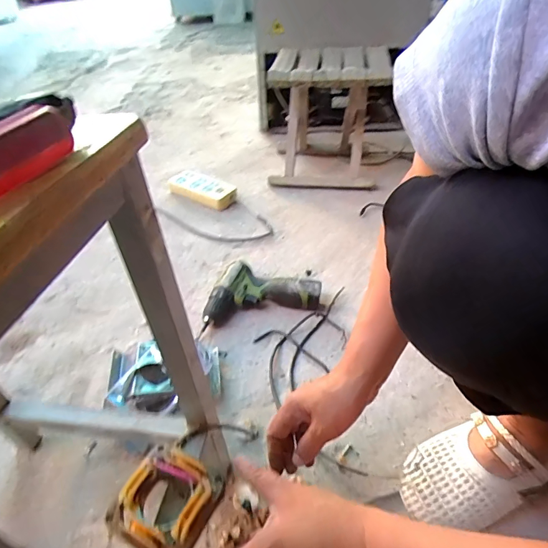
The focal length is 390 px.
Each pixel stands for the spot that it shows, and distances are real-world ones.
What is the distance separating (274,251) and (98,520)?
0.56 m

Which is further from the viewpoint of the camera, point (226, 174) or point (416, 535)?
point (226, 174)

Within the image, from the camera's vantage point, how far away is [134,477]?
35.0 cm

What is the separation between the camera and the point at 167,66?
197.4 centimetres

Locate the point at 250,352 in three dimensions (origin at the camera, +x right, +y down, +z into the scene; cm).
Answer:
(-4.0, 13.3, 66.4)

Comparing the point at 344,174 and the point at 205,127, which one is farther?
the point at 205,127

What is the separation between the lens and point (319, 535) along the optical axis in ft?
0.97

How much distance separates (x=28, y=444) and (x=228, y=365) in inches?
11.57

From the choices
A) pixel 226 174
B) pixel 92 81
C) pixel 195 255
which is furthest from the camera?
pixel 92 81

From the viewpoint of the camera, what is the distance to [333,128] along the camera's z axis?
132.6 centimetres

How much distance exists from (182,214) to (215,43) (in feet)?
6.26

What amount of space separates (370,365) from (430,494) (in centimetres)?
18.7

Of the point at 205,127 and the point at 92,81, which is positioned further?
the point at 92,81

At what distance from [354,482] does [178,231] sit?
0.65 m

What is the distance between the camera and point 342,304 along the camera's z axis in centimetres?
73.7

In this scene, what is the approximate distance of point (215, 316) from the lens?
70.3cm

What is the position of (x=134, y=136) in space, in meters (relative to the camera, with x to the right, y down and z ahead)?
(-0.083, -0.082, 0.234)

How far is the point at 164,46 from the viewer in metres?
2.31

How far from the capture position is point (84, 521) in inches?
18.40

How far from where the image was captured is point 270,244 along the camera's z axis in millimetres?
875

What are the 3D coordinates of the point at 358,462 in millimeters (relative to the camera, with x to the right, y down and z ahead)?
(111, 248, 516)

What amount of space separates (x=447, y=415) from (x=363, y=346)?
0.27 m

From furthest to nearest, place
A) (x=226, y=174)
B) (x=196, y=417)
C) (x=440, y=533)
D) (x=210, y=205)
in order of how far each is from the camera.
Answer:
(x=226, y=174) → (x=210, y=205) → (x=196, y=417) → (x=440, y=533)
